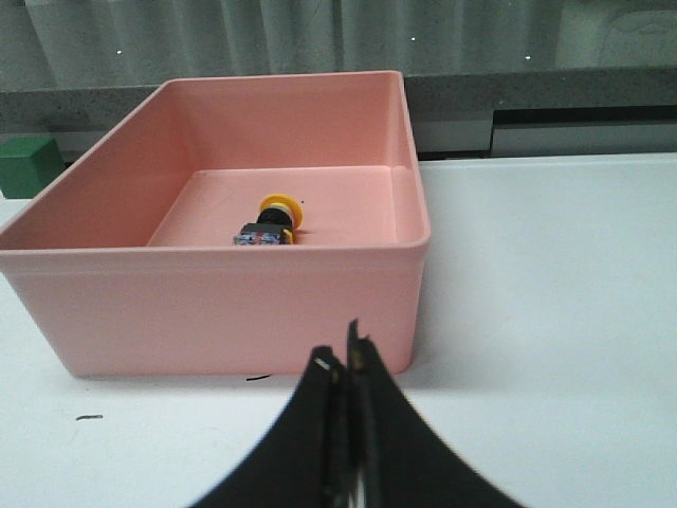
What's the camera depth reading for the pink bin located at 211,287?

28.0 centimetres

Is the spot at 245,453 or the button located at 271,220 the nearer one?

The spot at 245,453

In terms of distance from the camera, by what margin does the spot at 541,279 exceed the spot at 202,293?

11.2 centimetres

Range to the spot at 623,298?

37.2 centimetres

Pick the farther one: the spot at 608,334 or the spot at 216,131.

The spot at 216,131

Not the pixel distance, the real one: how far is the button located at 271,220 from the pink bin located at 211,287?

15.0 centimetres

